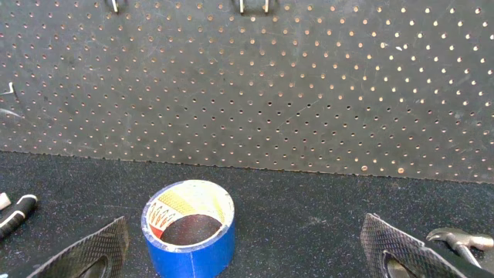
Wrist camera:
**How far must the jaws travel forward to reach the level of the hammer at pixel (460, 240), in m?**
approx. 0.109 metres

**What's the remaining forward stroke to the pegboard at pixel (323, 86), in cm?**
approx. 24.3 centimetres

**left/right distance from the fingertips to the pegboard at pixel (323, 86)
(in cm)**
9.3 centimetres to the right

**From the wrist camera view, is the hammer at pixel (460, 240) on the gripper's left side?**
no

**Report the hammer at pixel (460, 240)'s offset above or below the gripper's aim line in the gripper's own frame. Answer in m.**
0.137 metres down

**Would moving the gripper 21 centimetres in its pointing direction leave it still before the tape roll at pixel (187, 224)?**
no

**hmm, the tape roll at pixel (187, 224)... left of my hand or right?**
left

